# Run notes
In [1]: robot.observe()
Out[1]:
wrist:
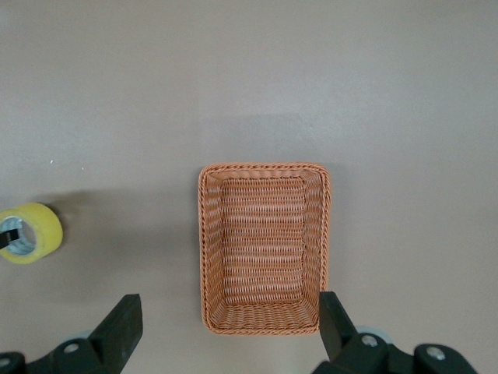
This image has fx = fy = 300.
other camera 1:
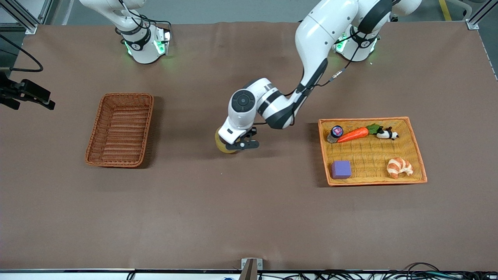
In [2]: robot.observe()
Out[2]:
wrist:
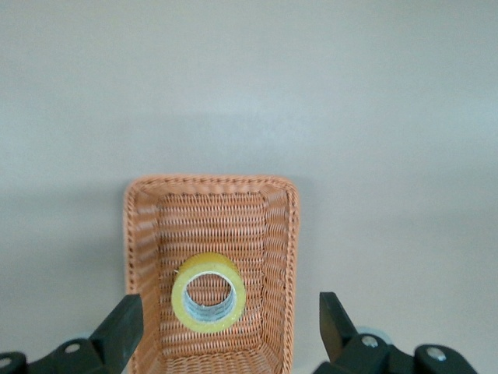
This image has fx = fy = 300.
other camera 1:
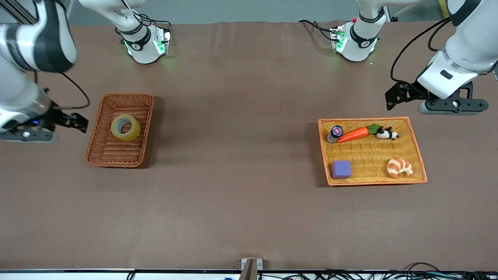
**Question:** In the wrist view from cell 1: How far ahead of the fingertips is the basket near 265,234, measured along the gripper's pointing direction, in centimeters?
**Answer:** 43.9

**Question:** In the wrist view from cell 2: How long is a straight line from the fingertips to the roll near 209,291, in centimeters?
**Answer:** 34.0

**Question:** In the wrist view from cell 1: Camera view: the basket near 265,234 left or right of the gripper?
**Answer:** right

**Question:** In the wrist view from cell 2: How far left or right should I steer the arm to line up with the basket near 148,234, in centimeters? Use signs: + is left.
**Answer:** 13.6

